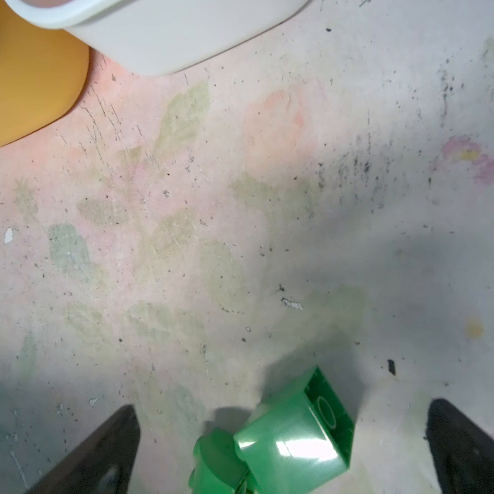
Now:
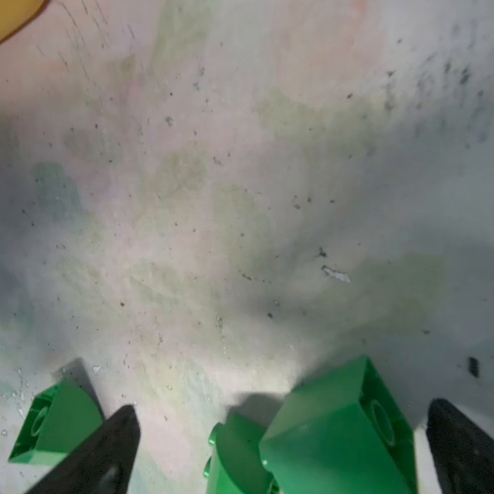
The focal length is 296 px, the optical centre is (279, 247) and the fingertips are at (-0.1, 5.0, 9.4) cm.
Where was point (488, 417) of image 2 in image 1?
[405, 404]
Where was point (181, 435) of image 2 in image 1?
[169, 455]
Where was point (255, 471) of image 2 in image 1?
[231, 466]
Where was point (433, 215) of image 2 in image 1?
[355, 258]
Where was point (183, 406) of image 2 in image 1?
[171, 427]
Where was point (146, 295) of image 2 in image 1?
[142, 331]
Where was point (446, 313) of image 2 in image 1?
[369, 328]
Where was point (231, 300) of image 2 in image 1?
[213, 329]
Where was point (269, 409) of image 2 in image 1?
[242, 419]
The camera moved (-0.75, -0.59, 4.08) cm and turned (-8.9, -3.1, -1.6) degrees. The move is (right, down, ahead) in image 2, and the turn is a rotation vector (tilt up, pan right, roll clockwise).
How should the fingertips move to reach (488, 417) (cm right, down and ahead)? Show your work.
Same point in image 1: (405, 404)
Lens distortion: small
With the camera's turn undone = (405, 404) rotated by (8.9, 3.1, 1.6) degrees = (411, 355)
Parallax in x = 411 - 488 = -77 px
Pixels from centre = 411 - 279 = 132 px
Depth = (focal length * move right - pixels from centre * move ahead) / parallax = (296 * (-0.75) - 132 * 4.08) / (-77) = (-222 - 538.56) / (-77) = -760.56 / (-77) = 9.9 cm
Right of the camera ~ 7.0 cm
Down from the camera ~ 5.3 cm
Offset = (right, down, depth) - fingertips = (7.0, 5.3, 9.9) - (-0.1, 5.0, 9.4) = (7.1, 0.3, 0.5) cm
Between the fingers? no
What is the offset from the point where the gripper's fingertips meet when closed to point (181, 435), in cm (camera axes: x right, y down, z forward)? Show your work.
Same point in image 1: (169, 455)
Lens distortion: small
With the camera's turn undone = (169, 455) rotated by (8.9, 3.1, 1.6) degrees = (191, 387)
Parallax in y = 387 - 435 = -48 px
Pixels from centre = 387 - 247 = 140 px
Depth = (focal length * move down - pixels from centre * move ahead) / parallax = (296 * (-0.59) - 140 * 4.08) / (-48) = (-174.64 - 571.2) / (-48) = -745.84 / (-48) = 15.5 cm
Right of the camera ~ -5.1 cm
Down from the camera ~ 9.2 cm
Offset = (right, down, depth) - fingertips = (-5.1, 9.2, 15.5) - (-0.1, 5.0, 9.4) = (-5.0, 4.2, 6.1) cm
Between the fingers? no
